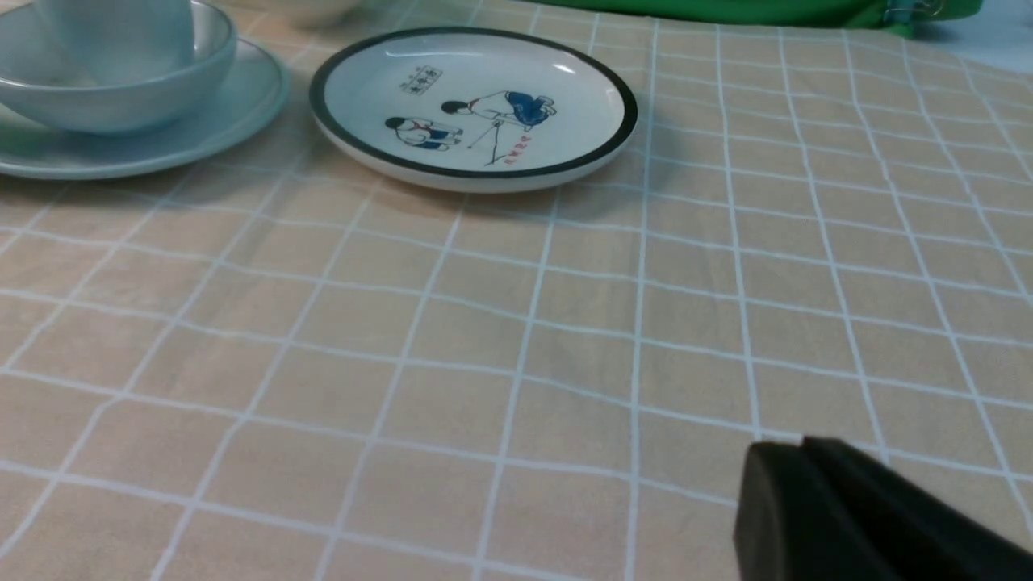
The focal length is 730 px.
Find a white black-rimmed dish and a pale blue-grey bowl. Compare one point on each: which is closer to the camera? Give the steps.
White black-rimmed dish: pixel (471, 110), depth ≈ 46.2 cm
Pale blue-grey bowl: pixel (48, 89), depth ≈ 34.2 cm
Depths: 34.2 < 46.2
Answer: pale blue-grey bowl
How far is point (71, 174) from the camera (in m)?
0.350
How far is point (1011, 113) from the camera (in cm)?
54.1
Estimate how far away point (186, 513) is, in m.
0.246
